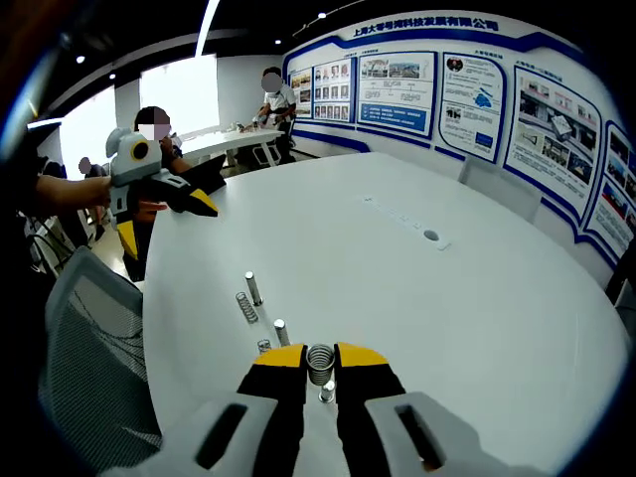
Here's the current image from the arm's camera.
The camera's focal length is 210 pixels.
I'm wondering how far the surface at (x=292, y=277) is from the surface at (x=190, y=238). Answer: Around 283mm
How far is the surface at (x=370, y=236) from where the picture was taken? Answer: Around 432mm
please estimate depth for the surface at (x=482, y=290) Answer: Around 299mm
